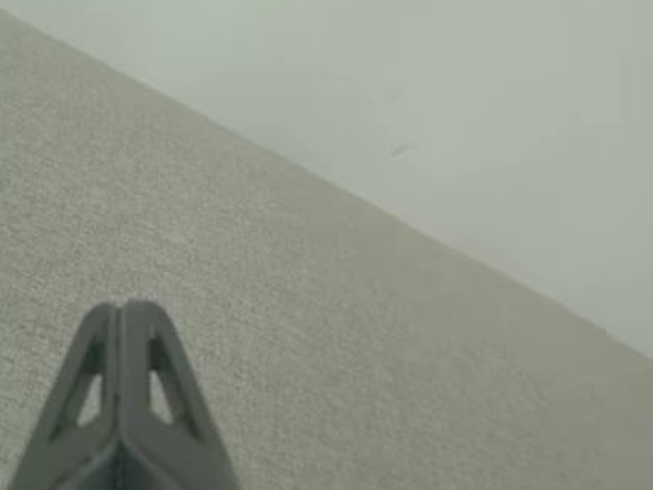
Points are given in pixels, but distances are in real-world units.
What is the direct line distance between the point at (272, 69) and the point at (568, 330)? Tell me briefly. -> They're about 29.1 centimetres apart.
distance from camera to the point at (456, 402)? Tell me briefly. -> Depth: 33.9 centimetres.
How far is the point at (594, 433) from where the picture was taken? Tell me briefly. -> It's roughly 40.6 centimetres from the lens.
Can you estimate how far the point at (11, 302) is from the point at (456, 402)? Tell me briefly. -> Around 19.9 centimetres.
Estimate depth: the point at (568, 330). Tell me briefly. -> Estimated at 53.8 centimetres.
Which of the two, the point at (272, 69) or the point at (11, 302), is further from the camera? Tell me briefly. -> The point at (272, 69), it's more distant.
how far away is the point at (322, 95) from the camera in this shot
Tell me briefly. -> I'd estimate 64.3 centimetres.
